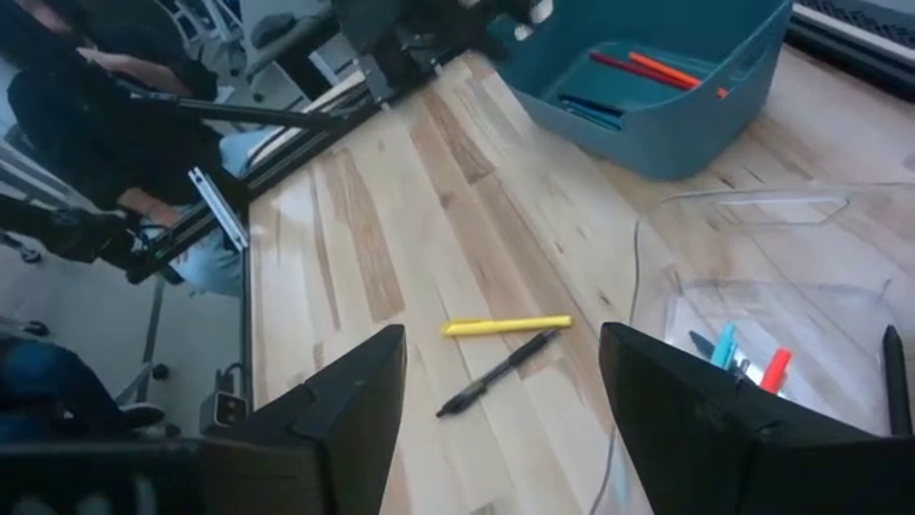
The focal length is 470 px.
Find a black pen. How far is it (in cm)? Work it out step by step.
Location: (475, 391)
Edge pixels: (440, 417), (557, 329)
Apparent size = √((557 − 440)² + (417 − 329)²) = 146 px
Real size ≈ 13.8 cm
Depth = focal length × real size / apparent size = 470 × 13.8 / 146 = 44.4 cm
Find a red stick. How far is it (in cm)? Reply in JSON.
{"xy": [598, 57], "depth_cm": 58.6}
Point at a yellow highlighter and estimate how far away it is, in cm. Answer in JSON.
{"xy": [468, 326], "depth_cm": 47.2}
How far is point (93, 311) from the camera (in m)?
2.754
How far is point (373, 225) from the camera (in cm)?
63.5
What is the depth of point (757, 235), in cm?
39.2
